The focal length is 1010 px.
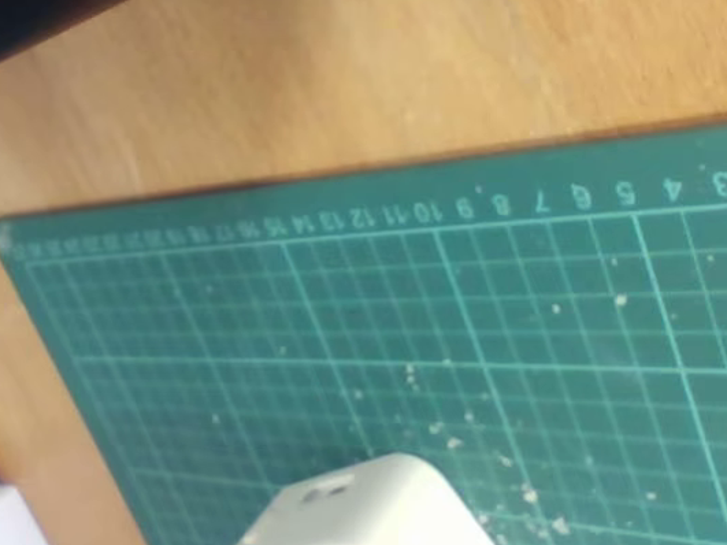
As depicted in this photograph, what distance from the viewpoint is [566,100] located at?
31.6 centimetres

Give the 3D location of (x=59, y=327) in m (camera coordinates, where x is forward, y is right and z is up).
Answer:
(0.522, -0.159, -0.029)

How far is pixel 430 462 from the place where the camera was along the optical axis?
0.42m

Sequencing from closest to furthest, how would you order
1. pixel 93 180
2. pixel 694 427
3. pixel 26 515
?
pixel 694 427, pixel 93 180, pixel 26 515

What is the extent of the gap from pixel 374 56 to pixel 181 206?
12.7 cm

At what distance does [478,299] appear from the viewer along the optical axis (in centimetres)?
37.0

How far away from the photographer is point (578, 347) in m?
0.36

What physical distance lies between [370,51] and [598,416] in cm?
15.1

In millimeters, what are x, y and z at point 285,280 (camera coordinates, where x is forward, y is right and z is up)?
(418, -32, -3)

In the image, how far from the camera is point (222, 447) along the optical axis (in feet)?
1.63

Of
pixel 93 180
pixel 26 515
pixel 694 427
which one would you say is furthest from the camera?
pixel 26 515

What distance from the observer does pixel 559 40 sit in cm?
30.8

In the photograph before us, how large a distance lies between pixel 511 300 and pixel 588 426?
2.10 inches

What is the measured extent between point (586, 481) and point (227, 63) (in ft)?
0.67

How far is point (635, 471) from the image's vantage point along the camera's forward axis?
37.3 cm

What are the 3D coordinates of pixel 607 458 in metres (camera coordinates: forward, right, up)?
(0.376, 0.086, -0.066)

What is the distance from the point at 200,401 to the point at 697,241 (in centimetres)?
25.9

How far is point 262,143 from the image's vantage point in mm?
389

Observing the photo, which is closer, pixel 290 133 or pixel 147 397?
pixel 290 133

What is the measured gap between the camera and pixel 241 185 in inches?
15.97

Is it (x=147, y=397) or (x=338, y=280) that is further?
(x=147, y=397)

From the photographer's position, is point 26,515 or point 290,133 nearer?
point 290,133

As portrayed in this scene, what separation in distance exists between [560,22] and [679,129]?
46mm
